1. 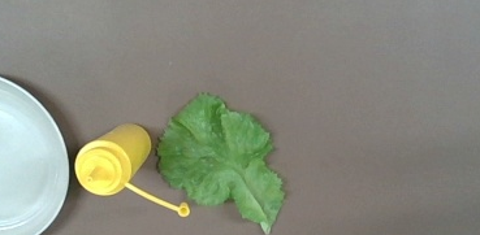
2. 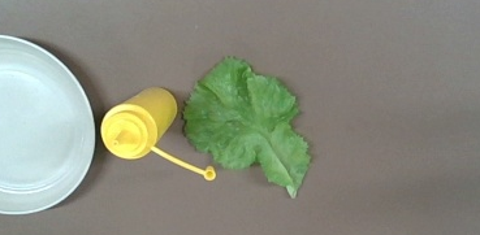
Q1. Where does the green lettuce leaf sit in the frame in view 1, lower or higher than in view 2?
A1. lower

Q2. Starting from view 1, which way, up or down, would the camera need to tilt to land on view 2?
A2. down

